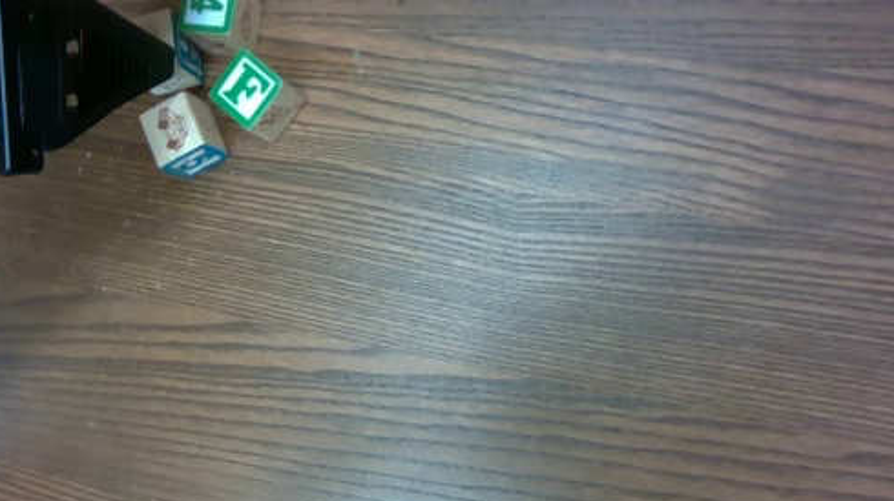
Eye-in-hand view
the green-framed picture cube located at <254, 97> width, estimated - 4.0 cm
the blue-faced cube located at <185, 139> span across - 3.5 cm
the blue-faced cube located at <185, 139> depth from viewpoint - 30.2 cm
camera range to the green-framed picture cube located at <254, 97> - 29.2 cm
